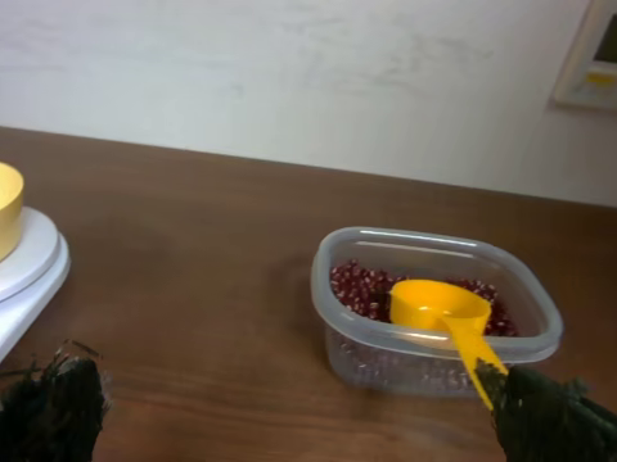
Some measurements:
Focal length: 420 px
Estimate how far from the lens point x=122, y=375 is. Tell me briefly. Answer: About 27.7 centimeters from the camera.
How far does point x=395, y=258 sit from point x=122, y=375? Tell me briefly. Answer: Around 21.6 centimeters.
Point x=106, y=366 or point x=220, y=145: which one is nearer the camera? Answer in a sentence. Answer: Point x=106, y=366 is nearer the lens.
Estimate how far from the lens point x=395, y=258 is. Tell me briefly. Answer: Maybe 33.6 centimeters.
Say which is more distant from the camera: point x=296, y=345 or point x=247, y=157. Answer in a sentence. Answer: That would be point x=247, y=157.
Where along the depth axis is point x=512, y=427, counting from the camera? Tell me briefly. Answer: Approximately 9.0 centimeters.
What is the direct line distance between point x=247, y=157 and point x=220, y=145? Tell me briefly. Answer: About 4.2 centimeters.
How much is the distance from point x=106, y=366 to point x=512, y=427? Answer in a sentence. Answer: It's about 26.8 centimeters.
